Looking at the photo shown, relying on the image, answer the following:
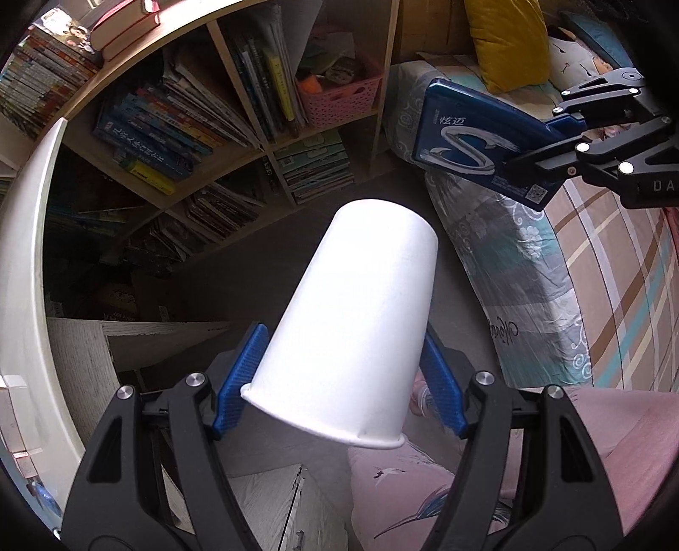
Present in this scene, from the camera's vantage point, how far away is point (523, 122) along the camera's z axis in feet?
0.300

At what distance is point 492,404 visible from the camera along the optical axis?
58 mm

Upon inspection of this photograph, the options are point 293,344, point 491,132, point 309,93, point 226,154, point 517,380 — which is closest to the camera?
point 293,344

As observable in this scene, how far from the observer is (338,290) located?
84 mm

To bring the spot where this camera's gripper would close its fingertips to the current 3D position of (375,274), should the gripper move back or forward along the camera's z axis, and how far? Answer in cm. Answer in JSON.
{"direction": "back", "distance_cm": 4.3}

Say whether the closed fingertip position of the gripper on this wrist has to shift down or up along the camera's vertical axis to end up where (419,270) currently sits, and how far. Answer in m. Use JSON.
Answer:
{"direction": "up", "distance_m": 0.033}

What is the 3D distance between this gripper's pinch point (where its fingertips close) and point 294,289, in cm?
75.0

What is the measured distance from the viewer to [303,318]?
8.1 centimetres

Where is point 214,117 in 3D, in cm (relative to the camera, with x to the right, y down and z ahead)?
(-24.9, -28.9, 40.9)

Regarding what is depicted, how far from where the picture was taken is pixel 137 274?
1.965 ft

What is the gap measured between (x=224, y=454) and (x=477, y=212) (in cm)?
115.7

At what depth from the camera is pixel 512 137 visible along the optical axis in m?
0.099

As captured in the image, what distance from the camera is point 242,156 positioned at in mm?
535

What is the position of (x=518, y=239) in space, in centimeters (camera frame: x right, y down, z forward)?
(37.0, -5.3, 45.5)

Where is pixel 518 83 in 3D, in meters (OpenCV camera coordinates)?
(0.496, -0.507, 0.468)

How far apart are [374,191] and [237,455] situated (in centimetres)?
112.8

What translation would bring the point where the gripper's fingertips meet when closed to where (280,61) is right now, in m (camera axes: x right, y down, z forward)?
(-0.101, -0.377, 0.202)

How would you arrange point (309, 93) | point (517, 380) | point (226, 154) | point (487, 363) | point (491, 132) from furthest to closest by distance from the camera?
point (487, 363) → point (517, 380) → point (226, 154) → point (309, 93) → point (491, 132)

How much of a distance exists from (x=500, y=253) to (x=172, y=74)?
29.19 inches

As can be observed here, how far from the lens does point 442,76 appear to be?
480 millimetres

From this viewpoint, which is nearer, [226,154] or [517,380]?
[226,154]

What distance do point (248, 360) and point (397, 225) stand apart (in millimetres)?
76

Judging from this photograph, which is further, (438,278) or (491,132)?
(438,278)

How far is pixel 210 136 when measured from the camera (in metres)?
0.496

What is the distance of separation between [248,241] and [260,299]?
21.5 centimetres

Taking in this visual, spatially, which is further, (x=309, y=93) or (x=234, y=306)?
(x=234, y=306)

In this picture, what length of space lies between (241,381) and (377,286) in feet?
0.184
